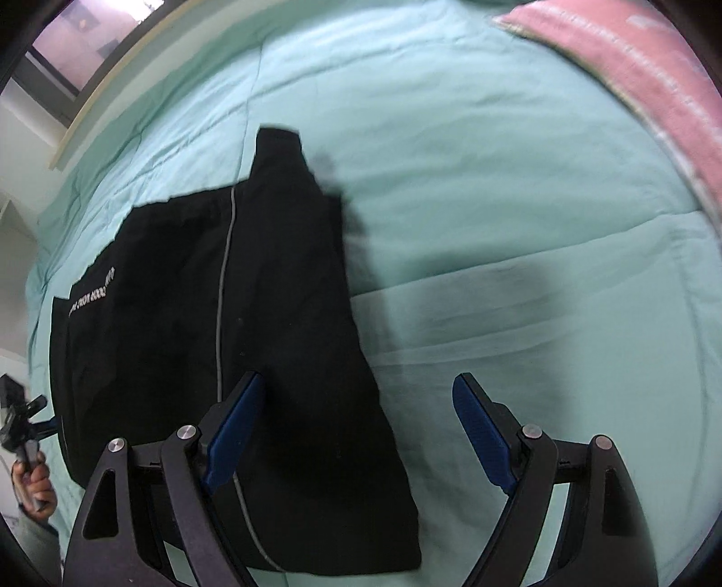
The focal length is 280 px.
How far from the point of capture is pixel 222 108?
1.104 ft

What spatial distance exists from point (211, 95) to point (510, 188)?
1.745 feet

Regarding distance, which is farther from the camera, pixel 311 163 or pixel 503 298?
pixel 311 163

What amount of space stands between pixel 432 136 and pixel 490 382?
0.679ft

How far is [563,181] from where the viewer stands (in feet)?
0.547

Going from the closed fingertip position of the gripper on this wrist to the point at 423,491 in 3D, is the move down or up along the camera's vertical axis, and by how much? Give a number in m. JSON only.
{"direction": "down", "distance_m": 0.082}

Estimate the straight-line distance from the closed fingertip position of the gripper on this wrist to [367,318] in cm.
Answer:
5.9

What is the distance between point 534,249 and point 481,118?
0.144m

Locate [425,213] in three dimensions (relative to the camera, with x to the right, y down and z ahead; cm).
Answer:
(4.9, -6.3, 19.3)

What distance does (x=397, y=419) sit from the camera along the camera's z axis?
15.9cm

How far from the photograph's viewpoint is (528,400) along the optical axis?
13.8 cm

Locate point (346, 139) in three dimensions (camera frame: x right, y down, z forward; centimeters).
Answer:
(-1.2, -15.6, 23.8)

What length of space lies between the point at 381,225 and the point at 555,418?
0.181m

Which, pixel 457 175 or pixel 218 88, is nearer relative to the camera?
pixel 457 175

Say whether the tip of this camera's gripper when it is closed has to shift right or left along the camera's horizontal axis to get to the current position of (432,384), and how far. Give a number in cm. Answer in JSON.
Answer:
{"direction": "right", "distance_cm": 4.4}

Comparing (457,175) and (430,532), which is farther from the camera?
(457,175)

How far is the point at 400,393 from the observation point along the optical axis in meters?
0.163

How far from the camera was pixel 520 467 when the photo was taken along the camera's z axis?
0.207ft

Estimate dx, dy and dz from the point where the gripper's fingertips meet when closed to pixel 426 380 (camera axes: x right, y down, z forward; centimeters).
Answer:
(4.0, 1.2, 3.2)

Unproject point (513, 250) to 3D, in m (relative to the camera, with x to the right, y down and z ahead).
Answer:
(0.106, -0.034, 0.167)

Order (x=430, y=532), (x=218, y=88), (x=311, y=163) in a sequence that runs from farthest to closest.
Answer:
(x=218, y=88) > (x=311, y=163) > (x=430, y=532)

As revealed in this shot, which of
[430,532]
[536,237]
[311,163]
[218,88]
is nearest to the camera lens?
[430,532]

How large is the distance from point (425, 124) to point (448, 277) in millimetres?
156

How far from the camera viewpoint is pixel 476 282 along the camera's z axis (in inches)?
6.64

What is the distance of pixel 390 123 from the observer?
230 mm

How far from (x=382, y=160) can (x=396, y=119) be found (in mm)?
60

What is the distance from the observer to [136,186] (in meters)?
0.360
